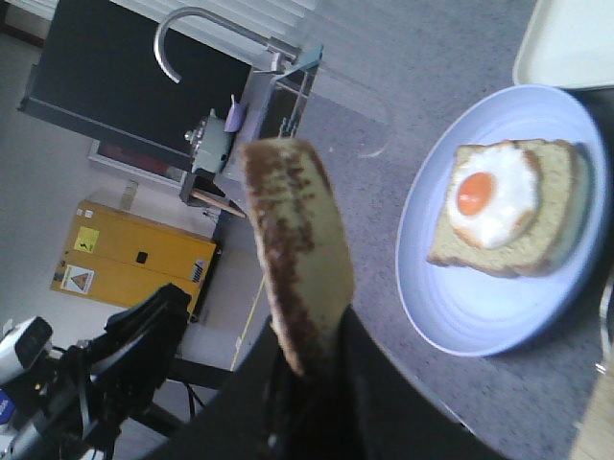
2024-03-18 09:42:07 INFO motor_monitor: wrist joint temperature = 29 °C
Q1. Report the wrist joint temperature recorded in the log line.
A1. The wrist joint temperature is 29 °C.

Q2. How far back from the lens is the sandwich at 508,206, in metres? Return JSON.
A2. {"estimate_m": 0.35}

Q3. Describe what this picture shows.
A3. A tilted view of a kitchen shows a blurry dark gripper in front of a grey countertop, with a fried egg on bread on a pale plate and a sink and wooden cabinet in the background.

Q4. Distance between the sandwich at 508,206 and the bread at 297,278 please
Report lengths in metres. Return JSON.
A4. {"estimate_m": 0.30}

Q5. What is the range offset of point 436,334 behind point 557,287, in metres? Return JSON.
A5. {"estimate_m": 0.07}

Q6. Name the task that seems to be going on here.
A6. Preparing or serving food

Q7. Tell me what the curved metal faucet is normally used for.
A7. Dispensing water

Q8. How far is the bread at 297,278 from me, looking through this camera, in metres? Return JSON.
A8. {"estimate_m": 0.09}

